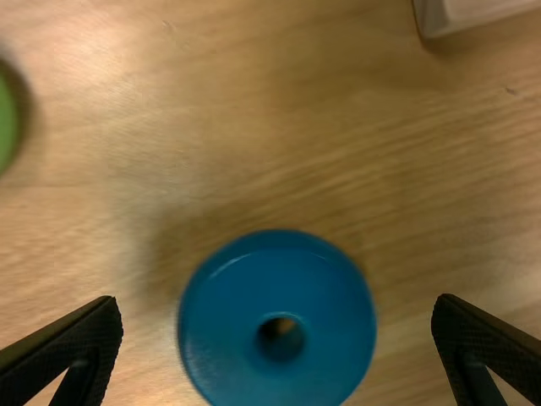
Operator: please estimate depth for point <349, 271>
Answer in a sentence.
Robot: It's 10.9 cm away.
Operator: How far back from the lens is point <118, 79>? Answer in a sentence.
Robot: It's 11.0 cm away.
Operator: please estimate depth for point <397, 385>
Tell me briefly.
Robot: 13.1 cm.
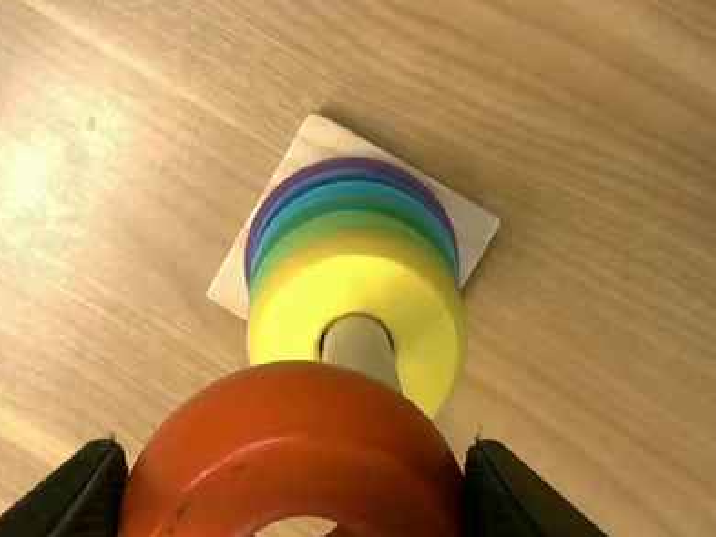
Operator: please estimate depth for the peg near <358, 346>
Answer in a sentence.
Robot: It's 14.8 cm away.
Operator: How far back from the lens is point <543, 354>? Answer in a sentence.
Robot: It's 30.3 cm away.
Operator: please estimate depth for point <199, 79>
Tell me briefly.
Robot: 27.6 cm.
